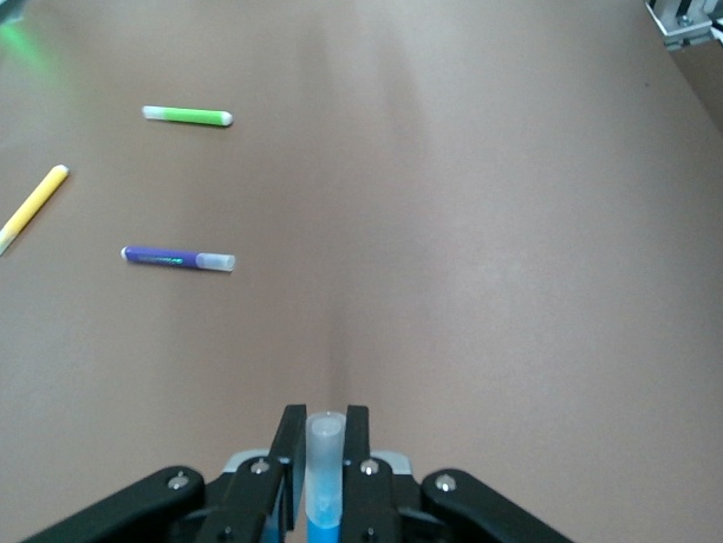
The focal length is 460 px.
Find out if the marker at (323,451) is farther than 0.09 m from the camera
Yes or no? Yes
Looking from the camera, how much further away is the surface at (436,447) than the surface at (78,525)? Give it in metres. Approx. 0.230 m
what's the real distance the surface at (436,447) to the marker at (323,451)
Give it in metres. Approx. 0.202 m
How much distance separates the camera from the surface at (469,149)? Give it in metres. Approx. 0.432 m
The surface at (45,323) vs the surface at (552,296): is the first one farther from the camera? Yes or no? Yes
What distance is there between the surface at (469,149) and the surface at (78,525)? Give it in metres. Approx. 0.410 m
depth from camera for the surface at (17,133)
Give it in metres. Approx. 0.645 m
